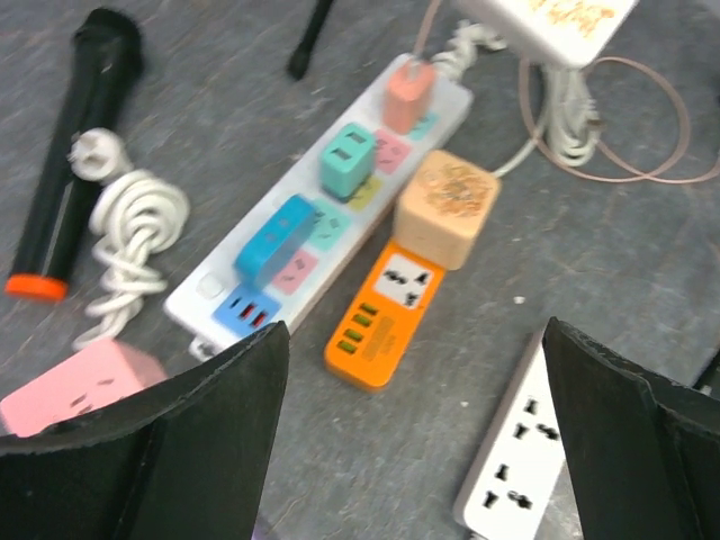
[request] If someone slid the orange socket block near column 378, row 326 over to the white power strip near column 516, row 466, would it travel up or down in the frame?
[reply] Down
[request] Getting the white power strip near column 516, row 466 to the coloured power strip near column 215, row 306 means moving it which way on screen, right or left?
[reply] Left
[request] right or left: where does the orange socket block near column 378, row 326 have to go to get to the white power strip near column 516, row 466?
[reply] Right
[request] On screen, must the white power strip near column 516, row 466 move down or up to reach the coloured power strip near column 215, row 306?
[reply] Up
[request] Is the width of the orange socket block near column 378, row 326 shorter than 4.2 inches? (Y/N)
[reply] Y
